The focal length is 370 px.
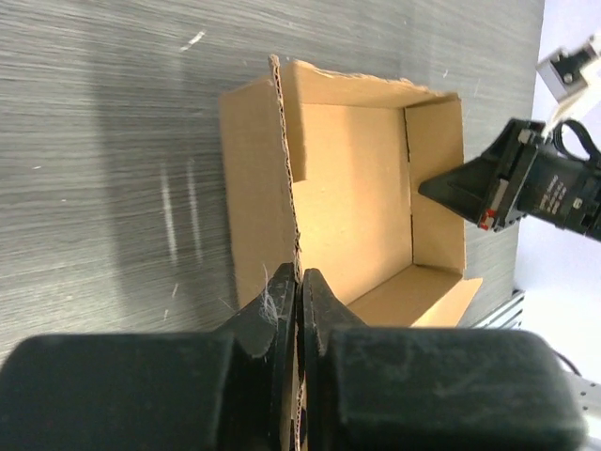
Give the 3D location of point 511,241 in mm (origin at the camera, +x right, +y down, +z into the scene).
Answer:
(411, 28, 713)

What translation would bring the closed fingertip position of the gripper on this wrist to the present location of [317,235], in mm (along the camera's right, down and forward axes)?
(18, -10, 186)

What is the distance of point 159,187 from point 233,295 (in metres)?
0.106

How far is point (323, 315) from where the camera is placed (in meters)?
0.093

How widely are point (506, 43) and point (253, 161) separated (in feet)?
1.799

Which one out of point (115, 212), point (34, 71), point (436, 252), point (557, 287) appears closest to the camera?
point (34, 71)

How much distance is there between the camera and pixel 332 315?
0.305ft

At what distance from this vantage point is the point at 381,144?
380 mm

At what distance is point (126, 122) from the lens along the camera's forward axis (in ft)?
0.749

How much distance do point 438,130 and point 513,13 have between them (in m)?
0.356

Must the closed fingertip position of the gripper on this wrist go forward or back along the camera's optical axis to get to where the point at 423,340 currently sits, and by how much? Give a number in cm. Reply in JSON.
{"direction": "back", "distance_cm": 11.5}

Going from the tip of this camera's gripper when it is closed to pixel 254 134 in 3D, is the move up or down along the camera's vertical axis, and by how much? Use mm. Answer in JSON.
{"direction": "up", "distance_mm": 73}

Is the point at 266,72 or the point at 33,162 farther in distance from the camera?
the point at 266,72

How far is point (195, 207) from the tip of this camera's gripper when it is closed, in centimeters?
14.3

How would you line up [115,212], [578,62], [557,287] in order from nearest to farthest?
[115,212] < [578,62] < [557,287]

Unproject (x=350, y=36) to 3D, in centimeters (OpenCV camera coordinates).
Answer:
(4.7, -18.0, 34.5)

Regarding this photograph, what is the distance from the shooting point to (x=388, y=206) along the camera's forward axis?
0.401 m

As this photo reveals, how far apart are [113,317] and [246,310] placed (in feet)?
0.605

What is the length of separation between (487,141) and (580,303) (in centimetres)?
41.5

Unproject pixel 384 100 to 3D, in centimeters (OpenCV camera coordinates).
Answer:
(7.7, -11.8, 34.0)

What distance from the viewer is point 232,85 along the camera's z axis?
27.2 cm

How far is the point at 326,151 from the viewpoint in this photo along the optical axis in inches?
12.94

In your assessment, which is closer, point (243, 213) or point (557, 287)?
point (243, 213)

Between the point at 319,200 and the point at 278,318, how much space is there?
245 millimetres

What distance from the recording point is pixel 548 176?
0.302 m

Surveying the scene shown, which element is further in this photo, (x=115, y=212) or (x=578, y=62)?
(x=578, y=62)

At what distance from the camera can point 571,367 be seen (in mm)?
33
